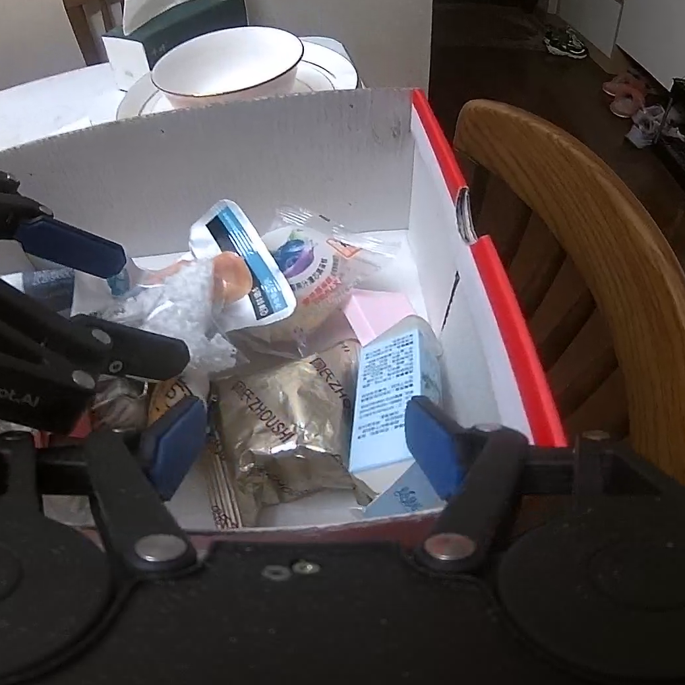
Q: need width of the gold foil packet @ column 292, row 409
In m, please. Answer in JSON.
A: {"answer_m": 0.058}
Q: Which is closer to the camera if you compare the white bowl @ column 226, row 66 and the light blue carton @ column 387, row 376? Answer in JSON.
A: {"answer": "light blue carton"}
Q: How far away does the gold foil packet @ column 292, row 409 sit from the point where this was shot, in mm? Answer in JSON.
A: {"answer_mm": 209}
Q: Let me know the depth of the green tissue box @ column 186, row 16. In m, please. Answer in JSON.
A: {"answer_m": 0.450}
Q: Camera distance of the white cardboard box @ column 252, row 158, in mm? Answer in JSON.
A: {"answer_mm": 277}
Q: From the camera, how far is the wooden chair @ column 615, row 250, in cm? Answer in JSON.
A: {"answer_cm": 29.7}
